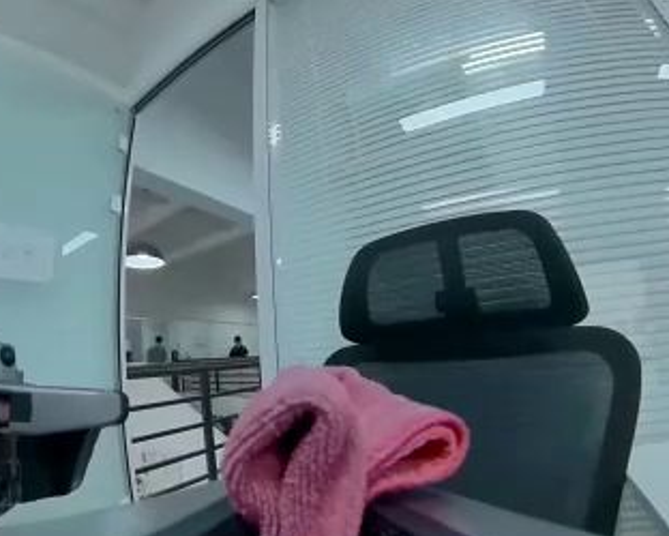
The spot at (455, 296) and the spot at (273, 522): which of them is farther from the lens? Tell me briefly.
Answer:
That's the spot at (455, 296).
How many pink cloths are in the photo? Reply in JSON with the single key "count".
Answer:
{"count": 1}
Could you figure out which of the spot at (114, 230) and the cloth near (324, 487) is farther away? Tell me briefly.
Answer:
The spot at (114, 230) is deeper.
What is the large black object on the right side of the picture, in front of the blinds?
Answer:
An office chair with a headrest
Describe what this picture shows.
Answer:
A folded pink cloth is in the foreground by a black mesh office chair, with glass walls, blinds and an open doorway looking out on a railing and people in the distance.
